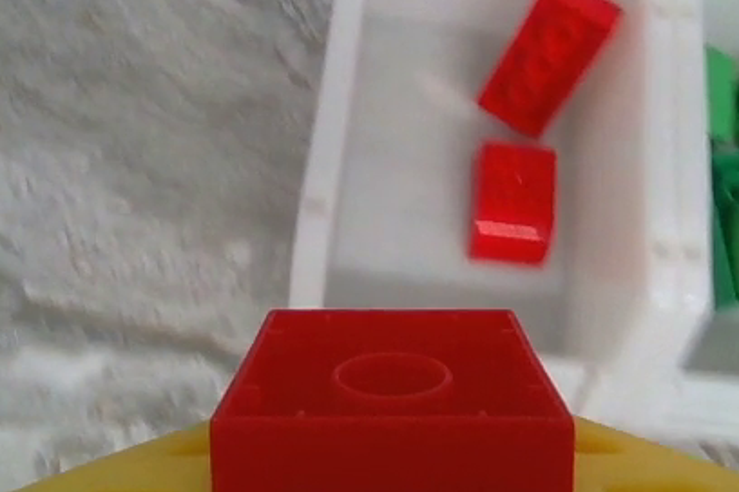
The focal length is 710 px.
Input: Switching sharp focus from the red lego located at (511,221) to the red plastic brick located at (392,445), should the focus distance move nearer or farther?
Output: Nearer.
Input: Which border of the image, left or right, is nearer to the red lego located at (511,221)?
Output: Right.
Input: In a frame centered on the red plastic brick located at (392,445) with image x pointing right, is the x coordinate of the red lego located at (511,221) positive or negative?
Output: Positive.
